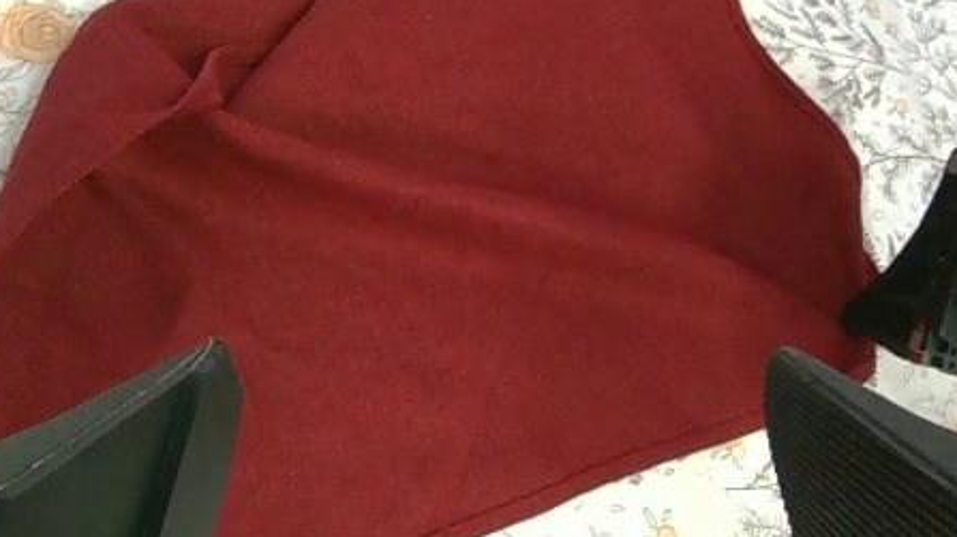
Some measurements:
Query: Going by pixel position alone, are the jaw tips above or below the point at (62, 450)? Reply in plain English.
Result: The jaw tips appear above the point at (62, 450) in the image.
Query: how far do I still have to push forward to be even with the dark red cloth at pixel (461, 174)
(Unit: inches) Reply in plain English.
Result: Projected onto the approach axis, the distance from the fingertips to the dark red cloth at pixel (461, 174) comes to 8.3 in.
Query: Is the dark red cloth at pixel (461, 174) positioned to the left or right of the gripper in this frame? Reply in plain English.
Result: In the photo, the dark red cloth at pixel (461, 174) is found to the left of the gripper.
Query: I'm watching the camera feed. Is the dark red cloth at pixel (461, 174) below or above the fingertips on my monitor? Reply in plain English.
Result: The dark red cloth at pixel (461, 174) appears above the fingertips in the photo.
